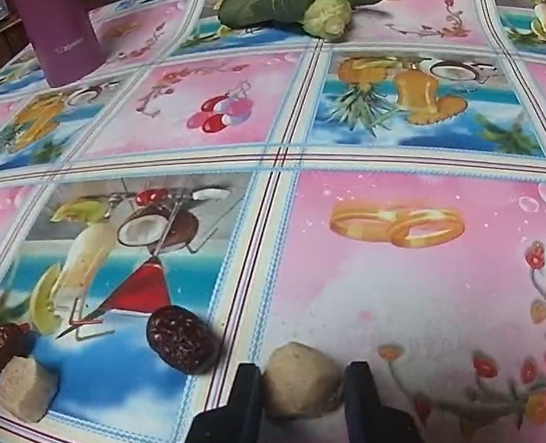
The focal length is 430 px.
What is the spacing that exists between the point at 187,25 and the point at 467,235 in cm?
35.8

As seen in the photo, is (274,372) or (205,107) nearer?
(274,372)

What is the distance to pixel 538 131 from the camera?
19.7 cm

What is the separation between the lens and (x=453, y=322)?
12.9cm

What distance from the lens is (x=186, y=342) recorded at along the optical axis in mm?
130

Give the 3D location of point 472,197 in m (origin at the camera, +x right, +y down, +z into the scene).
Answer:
(0.084, -0.012, 0.168)

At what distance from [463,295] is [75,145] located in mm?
249

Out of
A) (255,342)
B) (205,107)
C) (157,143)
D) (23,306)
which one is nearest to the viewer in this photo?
(255,342)

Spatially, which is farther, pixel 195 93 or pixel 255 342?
pixel 195 93

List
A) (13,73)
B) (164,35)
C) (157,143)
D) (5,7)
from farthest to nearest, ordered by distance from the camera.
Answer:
(5,7), (13,73), (164,35), (157,143)

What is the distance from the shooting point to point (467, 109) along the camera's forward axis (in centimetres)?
21.8

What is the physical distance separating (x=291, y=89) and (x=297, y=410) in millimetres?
200

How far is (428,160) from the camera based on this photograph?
0.189 metres

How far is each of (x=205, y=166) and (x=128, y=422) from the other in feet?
0.427

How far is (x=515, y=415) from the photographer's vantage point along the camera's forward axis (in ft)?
0.337

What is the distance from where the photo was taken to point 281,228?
173mm

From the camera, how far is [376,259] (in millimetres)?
153

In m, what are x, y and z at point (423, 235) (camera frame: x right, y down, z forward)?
(0.058, 0.005, 0.158)

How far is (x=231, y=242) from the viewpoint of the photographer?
0.172 m

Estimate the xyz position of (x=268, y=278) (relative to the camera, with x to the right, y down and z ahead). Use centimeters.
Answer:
(-0.2, 2.1, 15.6)

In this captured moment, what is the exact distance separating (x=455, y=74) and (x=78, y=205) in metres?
0.240

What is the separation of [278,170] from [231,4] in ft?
0.732

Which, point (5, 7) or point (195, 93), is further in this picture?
point (5, 7)
